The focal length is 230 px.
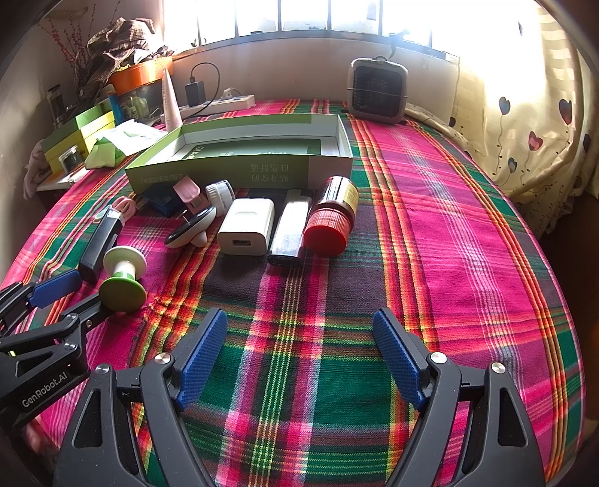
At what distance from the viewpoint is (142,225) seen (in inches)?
7.08

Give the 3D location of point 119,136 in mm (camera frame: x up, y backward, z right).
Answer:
(216, -295, -334)

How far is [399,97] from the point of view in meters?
0.332

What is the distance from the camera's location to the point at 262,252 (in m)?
0.150

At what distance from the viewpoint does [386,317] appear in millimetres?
99

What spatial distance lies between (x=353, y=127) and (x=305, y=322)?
0.349 meters

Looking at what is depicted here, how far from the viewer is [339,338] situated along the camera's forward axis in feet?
0.372

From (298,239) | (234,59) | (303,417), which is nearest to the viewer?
(303,417)

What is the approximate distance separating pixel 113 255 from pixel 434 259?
222 millimetres

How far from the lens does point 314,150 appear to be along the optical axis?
0.871ft

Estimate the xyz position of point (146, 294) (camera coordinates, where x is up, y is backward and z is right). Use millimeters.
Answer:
(-26, -118, -94)

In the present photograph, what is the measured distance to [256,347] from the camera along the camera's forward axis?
11.0cm

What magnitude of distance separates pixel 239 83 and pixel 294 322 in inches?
28.33

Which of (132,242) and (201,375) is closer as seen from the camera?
(201,375)

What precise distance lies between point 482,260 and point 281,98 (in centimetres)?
65.2

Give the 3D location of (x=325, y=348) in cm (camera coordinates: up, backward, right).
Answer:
(-4.9, -11.0, 1.4)

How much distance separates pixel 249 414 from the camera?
86 mm

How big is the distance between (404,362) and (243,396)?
0.244 ft

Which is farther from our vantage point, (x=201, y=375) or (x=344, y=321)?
(x=344, y=321)

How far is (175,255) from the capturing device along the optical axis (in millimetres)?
154

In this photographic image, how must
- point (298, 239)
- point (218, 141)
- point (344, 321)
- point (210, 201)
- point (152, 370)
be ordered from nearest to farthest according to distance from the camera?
point (152, 370)
point (344, 321)
point (298, 239)
point (210, 201)
point (218, 141)

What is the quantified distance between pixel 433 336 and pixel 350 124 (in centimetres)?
37.5

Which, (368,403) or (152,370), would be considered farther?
(368,403)
